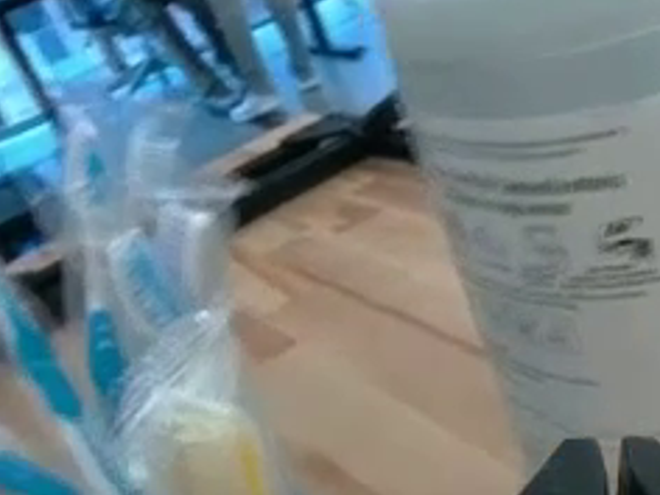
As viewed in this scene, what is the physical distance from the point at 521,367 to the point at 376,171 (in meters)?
0.51

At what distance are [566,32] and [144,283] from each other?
0.15 m

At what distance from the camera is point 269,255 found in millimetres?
660

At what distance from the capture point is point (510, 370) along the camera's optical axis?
0.23 metres

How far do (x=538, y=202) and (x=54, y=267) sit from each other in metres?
0.58

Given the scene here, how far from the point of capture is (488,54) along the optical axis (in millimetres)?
181

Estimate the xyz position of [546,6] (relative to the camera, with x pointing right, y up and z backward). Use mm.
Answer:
(41, 45, -171)

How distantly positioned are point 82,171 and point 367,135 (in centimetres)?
44.2

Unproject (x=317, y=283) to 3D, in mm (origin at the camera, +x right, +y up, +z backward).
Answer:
(-6, -23, -592)

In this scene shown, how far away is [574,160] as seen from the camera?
18.3 centimetres

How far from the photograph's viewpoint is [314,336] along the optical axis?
53.4cm

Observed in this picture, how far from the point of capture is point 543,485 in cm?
8.7

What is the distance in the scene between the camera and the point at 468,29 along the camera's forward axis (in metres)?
0.18

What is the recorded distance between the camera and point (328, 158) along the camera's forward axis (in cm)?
74.9

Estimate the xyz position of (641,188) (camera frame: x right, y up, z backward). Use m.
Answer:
(0.064, 0.013, -0.181)

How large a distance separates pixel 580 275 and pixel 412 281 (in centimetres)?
35.2

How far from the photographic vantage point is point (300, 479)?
0.42 m

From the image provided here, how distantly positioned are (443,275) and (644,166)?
36.0 cm
